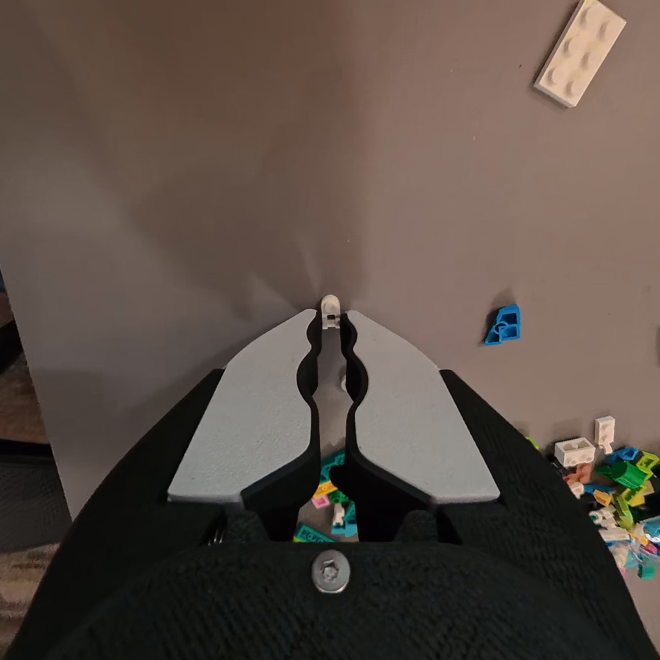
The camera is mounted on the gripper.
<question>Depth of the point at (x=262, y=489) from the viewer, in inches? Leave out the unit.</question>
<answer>2.6</answer>
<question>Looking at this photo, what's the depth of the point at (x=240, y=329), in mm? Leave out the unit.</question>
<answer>148</answer>
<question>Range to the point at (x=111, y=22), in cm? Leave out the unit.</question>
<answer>10.5</answer>
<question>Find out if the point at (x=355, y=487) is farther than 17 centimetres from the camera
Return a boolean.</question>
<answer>false</answer>
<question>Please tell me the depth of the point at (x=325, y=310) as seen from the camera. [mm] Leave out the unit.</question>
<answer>142</answer>
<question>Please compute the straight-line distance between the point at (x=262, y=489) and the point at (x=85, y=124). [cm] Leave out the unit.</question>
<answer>13.0</answer>
